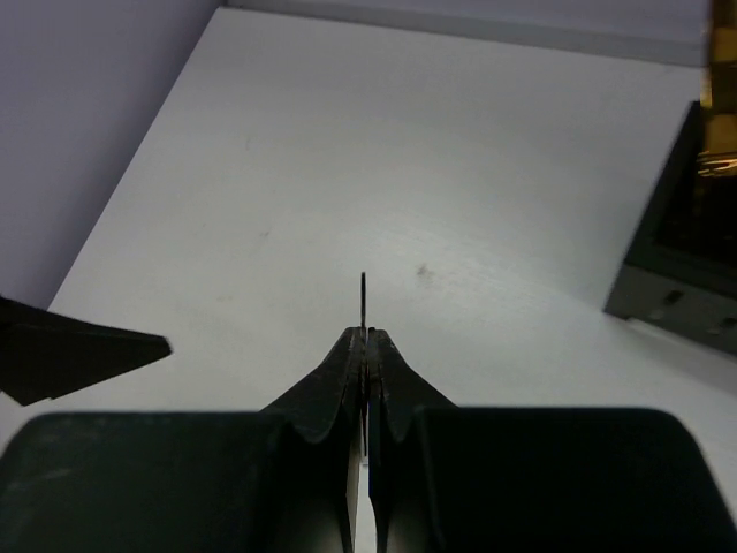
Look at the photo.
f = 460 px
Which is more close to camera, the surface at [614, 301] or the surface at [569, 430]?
surface at [569, 430]

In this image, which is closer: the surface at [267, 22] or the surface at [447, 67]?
surface at [447, 67]

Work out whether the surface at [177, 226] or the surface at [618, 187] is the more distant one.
surface at [177, 226]

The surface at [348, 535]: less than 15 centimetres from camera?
yes

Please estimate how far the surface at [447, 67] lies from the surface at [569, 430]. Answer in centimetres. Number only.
51.6

